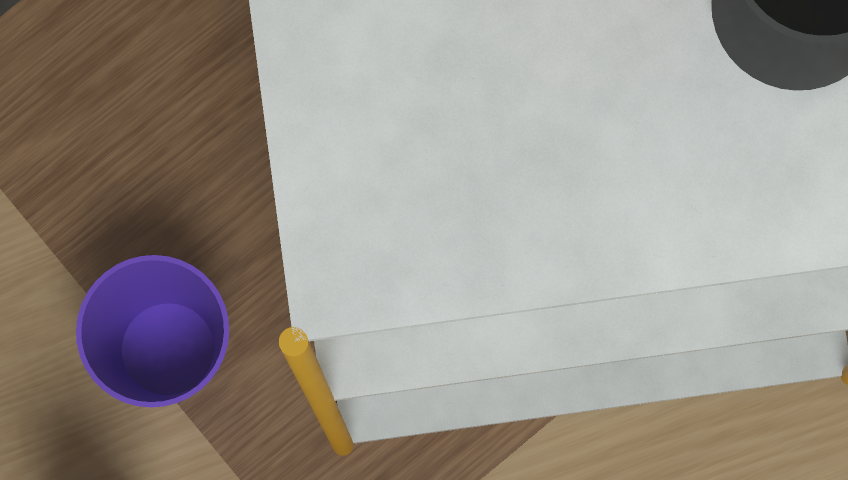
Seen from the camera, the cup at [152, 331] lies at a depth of 1.78 metres.
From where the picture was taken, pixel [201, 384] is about 1.68 metres away.
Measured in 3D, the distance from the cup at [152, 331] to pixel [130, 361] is 0.02 metres.
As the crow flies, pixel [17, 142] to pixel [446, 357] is 0.40 metres.
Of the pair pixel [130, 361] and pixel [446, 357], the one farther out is pixel [130, 361].
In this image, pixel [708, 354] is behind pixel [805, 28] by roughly 0.49 metres.
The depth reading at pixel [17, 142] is 1.80 metres.
